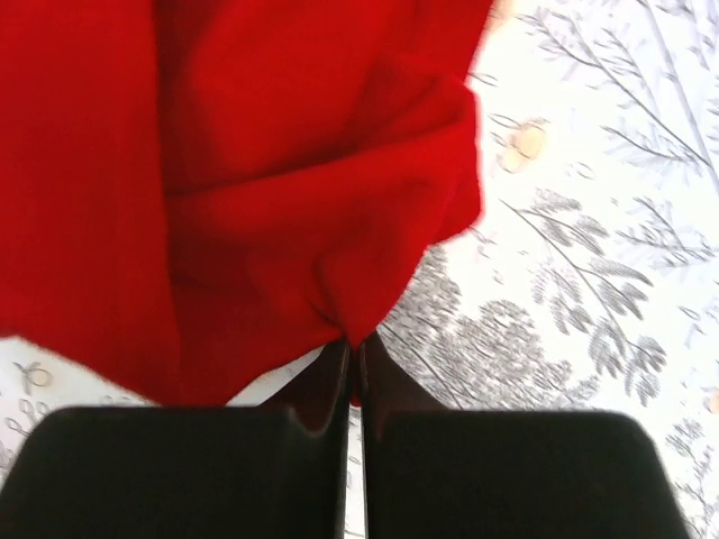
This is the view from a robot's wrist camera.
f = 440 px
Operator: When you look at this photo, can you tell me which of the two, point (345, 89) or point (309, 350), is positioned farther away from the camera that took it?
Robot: Point (309, 350)
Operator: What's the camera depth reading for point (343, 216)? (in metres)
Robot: About 0.134 meters
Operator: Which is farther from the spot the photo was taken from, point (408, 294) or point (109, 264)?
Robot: Point (408, 294)
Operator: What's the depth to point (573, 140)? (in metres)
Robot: About 0.140 meters
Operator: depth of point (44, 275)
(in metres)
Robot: About 0.130 meters
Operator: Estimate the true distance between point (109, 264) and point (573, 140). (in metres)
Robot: About 0.149 meters
